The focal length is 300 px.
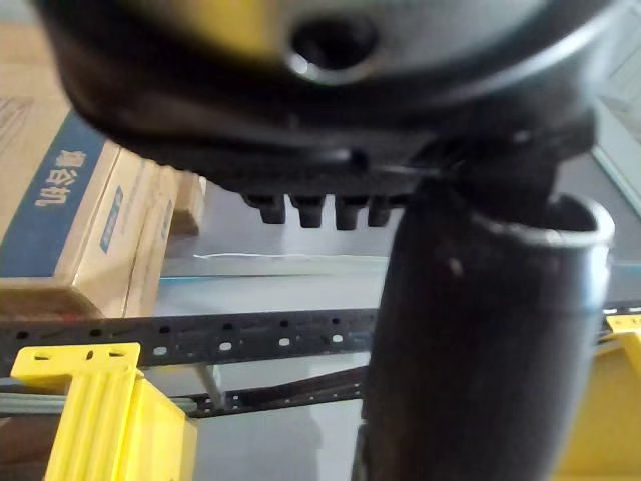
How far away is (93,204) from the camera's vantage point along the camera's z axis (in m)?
0.43

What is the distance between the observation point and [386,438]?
0.06m

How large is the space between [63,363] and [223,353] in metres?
0.13

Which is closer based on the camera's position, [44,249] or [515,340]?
[515,340]

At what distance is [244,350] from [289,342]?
0.151 feet

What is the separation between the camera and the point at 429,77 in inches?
1.54

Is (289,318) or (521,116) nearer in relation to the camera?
(521,116)

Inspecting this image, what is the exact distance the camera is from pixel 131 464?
0.24 metres

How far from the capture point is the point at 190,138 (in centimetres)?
4.6

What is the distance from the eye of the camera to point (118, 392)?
0.832 ft

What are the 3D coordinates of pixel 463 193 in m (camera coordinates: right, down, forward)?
(0.021, -0.010, 0.050)

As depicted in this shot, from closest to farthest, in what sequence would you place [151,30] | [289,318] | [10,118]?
[151,30], [289,318], [10,118]

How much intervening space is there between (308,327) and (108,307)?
34.4 cm

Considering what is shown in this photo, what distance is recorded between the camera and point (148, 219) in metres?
0.64

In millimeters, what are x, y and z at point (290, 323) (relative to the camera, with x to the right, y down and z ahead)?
(-48, 73, 329)

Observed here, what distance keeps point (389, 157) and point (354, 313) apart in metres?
0.32

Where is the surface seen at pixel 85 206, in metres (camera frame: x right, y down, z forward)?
(-0.351, -0.070, 0.421)

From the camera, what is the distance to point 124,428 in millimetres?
245

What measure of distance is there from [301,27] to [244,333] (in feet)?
1.01

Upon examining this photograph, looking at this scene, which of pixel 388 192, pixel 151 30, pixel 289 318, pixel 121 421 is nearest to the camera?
pixel 151 30

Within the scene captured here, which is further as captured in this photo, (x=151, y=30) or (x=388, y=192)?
(x=388, y=192)

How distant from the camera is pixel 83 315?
16.00 inches

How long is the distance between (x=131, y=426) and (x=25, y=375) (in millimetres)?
96
